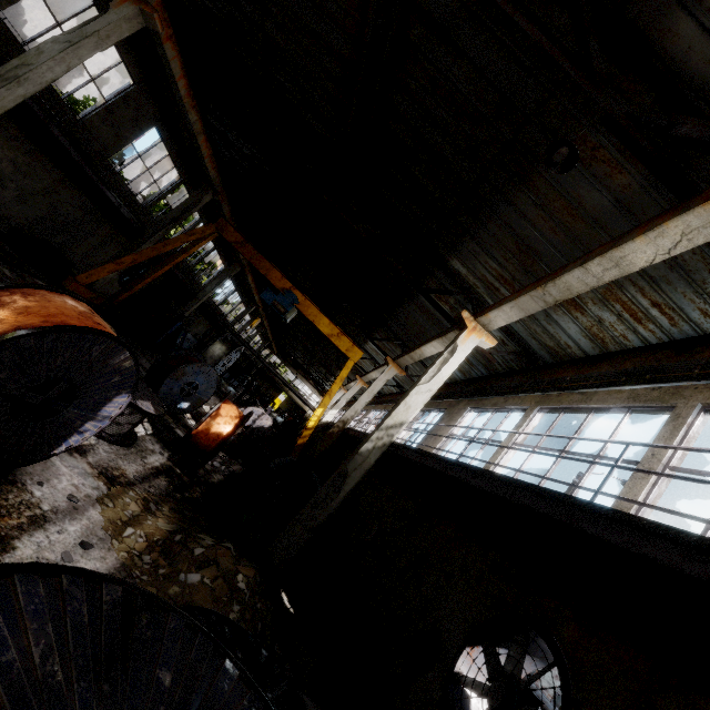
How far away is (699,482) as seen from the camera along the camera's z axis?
2430mm

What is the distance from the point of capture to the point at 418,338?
696 inches

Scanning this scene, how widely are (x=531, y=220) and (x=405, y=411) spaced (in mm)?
5277

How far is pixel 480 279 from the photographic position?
35.7ft

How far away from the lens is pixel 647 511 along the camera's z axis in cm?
553

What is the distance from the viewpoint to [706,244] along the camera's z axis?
5965mm

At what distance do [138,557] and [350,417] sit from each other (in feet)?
38.8

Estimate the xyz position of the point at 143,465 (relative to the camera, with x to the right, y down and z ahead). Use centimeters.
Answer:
(-438, 229, 735)

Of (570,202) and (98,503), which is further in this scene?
(570,202)

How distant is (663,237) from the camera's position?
468cm

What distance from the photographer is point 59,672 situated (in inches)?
47.2

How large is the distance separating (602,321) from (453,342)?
357cm

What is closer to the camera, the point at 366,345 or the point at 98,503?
the point at 98,503

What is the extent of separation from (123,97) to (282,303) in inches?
386

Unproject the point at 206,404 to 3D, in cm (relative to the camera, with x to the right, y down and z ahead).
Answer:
(-777, 259, 1862)

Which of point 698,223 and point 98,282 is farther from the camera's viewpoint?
point 98,282

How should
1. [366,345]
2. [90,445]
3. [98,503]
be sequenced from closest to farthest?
[98,503], [90,445], [366,345]

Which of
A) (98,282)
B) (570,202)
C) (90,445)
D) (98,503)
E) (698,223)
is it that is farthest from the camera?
(98,282)

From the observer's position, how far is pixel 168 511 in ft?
21.5

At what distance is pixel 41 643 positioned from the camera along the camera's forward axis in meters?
1.22

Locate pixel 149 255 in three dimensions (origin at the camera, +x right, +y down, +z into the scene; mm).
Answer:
(-8845, -4267, 15258)

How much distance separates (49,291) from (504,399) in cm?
1186

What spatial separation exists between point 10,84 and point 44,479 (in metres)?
9.72
